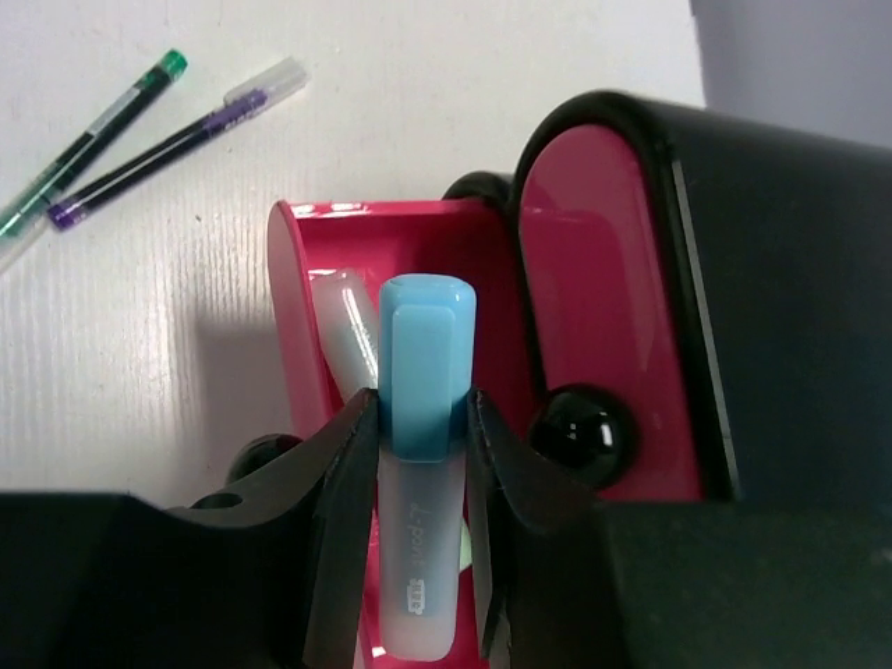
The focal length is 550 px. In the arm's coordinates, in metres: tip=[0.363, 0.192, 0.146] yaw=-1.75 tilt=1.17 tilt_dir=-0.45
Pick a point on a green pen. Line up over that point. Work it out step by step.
Green pen: pixel (22, 222)
Going straight down, the gripper lands at: (423, 403)
Offset right in the image ≈ -0.110 m
Offset up in the image ≈ 0.076 m
Image right, in the arm's axes = (cos(yaw), sin(yaw)) = (cos(-1.75), sin(-1.75)) = (-0.178, -0.984)
Image up, in the arm's axes = (-sin(yaw), cos(yaw)) = (0.984, -0.178)
Move = offset right × image right + offset up × image up = -0.110 × (-0.178, -0.984) + 0.076 × (0.984, -0.178) = (0.094, 0.095) m
New position = tip + move = (0.363, 0.192) + (0.094, 0.095) = (0.457, 0.287) m
Distance to move = √(0.094² + 0.095²) = 0.134 m
Lined up before the move (within 0.02 m)? 0.134 ≥ 0.02, so no
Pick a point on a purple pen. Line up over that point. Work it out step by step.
Purple pen: pixel (283, 80)
Going straight down, the gripper lands at: (423, 403)
Offset right in the image ≈ -0.014 m
Offset up in the image ≈ 0.175 m
Image right, in the arm's axes = (cos(yaw), sin(yaw)) = (cos(-1.75), sin(-1.75)) = (-0.178, -0.984)
Image up, in the arm's axes = (-sin(yaw), cos(yaw)) = (0.984, -0.178)
Move = offset right × image right + offset up × image up = -0.014 × (-0.178, -0.984) + 0.175 × (0.984, -0.178) = (0.175, -0.017) m
New position = tip + move = (0.363, 0.192) + (0.175, -0.017) = (0.538, 0.175) m
Distance to move = √(0.175² + (-0.017)²) = 0.176 m
Lined up before the move (within 0.02 m)? 0.176 ≥ 0.02, so no
